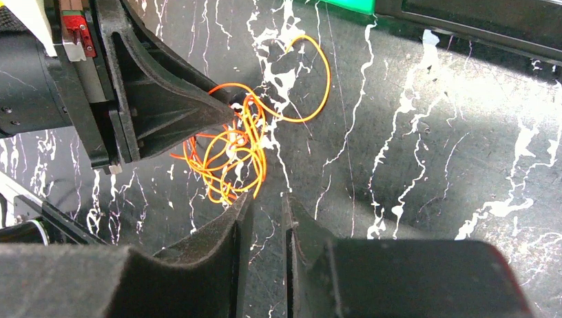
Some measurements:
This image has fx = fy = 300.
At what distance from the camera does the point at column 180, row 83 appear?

about 18.3 cm

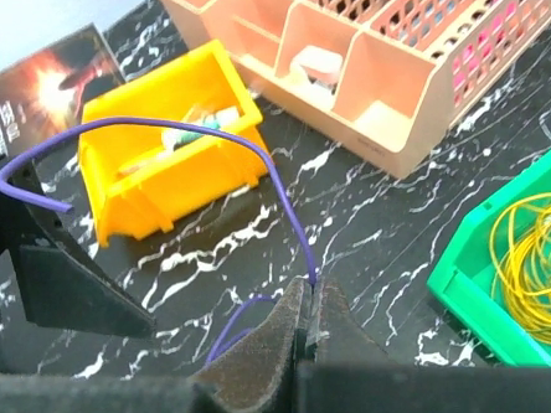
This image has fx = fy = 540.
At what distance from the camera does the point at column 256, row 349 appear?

about 9.2 cm

